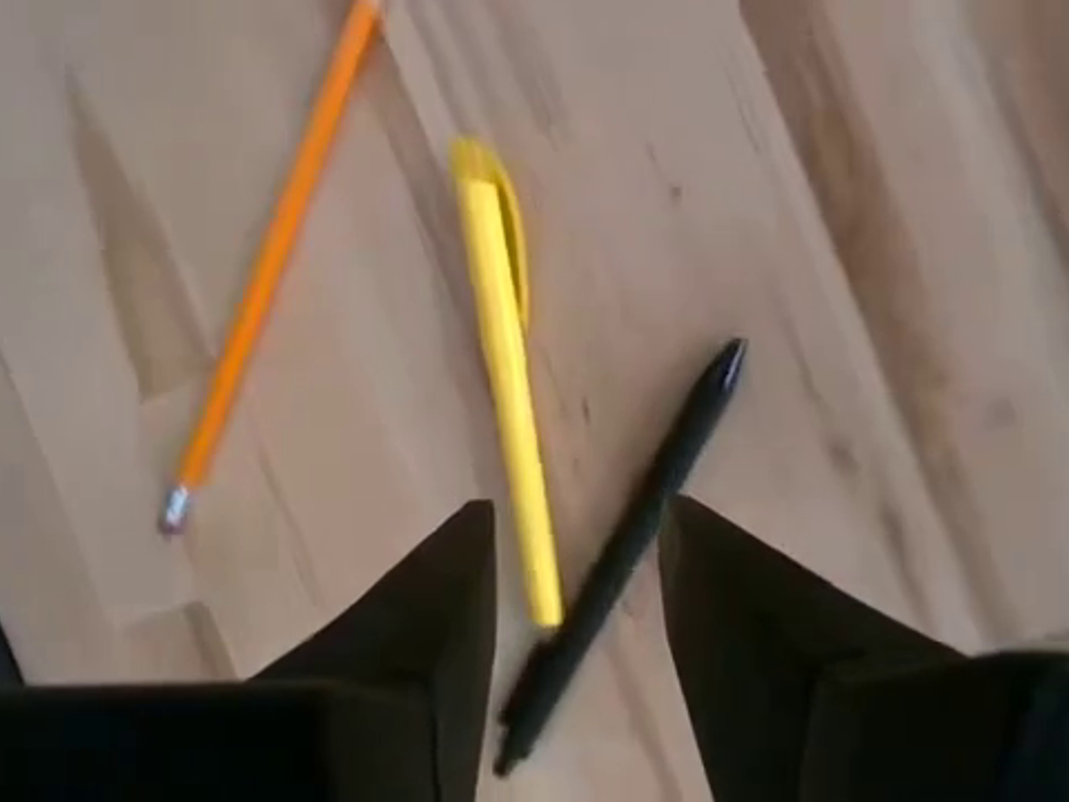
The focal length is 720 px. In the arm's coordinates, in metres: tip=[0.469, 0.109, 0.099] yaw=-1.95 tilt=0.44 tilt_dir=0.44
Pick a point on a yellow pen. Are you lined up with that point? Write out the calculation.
Yellow pen: pixel (508, 379)
Going straight down, the gripper lands at: (654, 452)
Offset right in the image ≈ -0.039 m
Offset up in the image ≈ 0.020 m
Image right, in the arm's axes = (cos(yaw), sin(yaw)) = (cos(-1.95), sin(-1.95)) = (-0.370, -0.929)
Image up, in the arm's axes = (-sin(yaw), cos(yaw)) = (0.929, -0.370)
Move = offset right · image right + offset up · image up = -0.039 · (-0.370, -0.929) + 0.020 · (0.929, -0.370) = (0.033, 0.029) m
Target = tip + move = (0.469, 0.109) + (0.033, 0.029) = (0.502, 0.138) m
Length of the move = √(0.033² + 0.029²) = 0.044 m
Lined up (within 0.02 m)? 0.044 ≥ 0.02, so no
